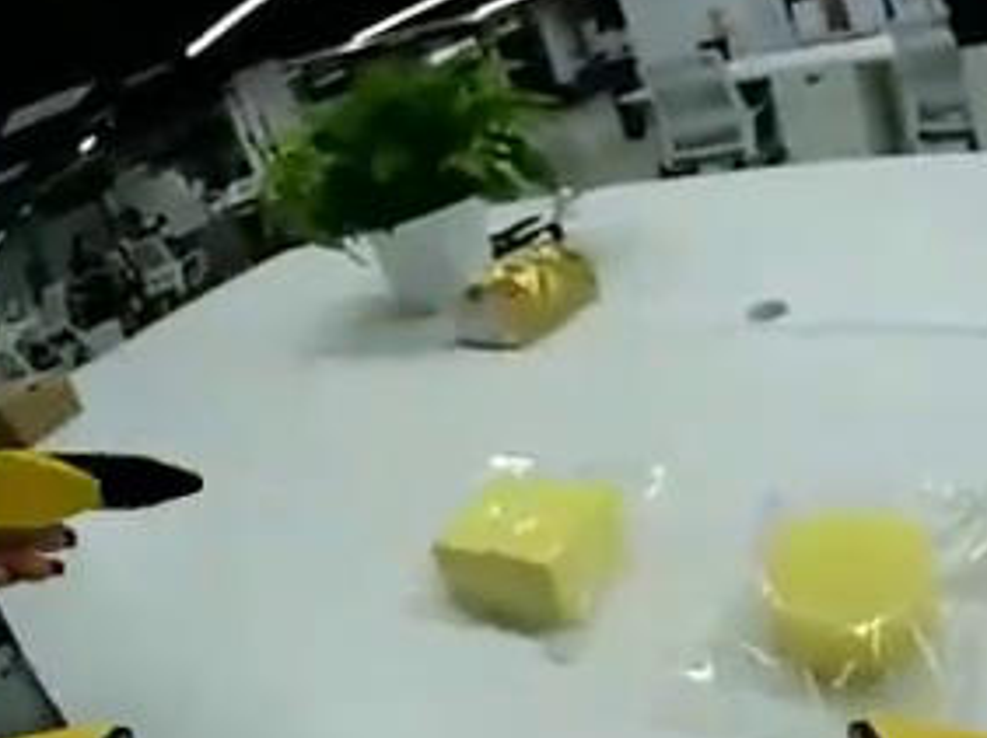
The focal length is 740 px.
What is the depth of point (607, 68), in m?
5.331
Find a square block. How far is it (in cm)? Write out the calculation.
Location: (530, 547)
Edge pixels: (435, 552), (624, 552)
Apparent size = 624 - 435 = 189 px
Real size: about 10.1 cm
Distance from the camera = focal length * real size / apparent size = 740 * 10.1 / 189 = 39.5 cm
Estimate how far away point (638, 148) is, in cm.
510.2
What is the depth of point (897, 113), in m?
2.825
